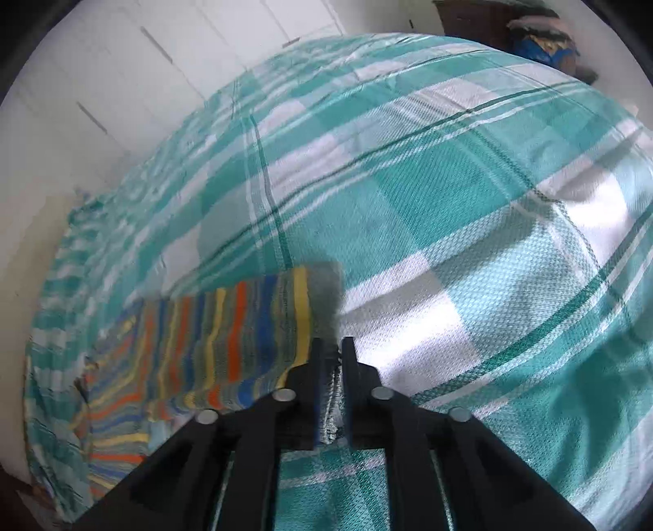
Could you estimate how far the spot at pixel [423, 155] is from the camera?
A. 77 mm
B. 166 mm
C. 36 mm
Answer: B. 166 mm
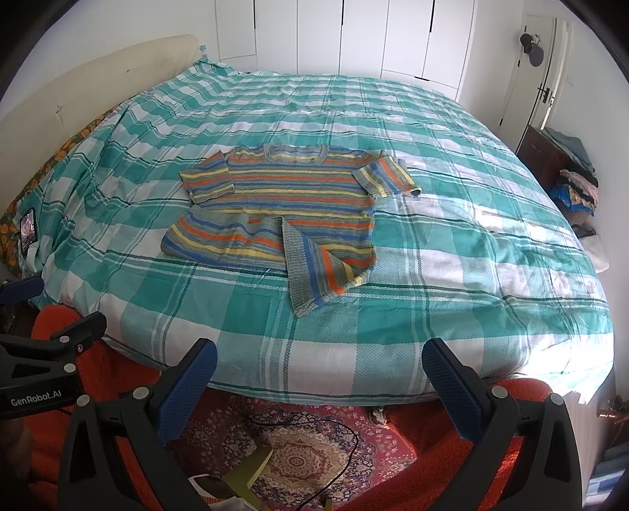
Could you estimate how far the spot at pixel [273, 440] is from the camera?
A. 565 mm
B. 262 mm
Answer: A. 565 mm
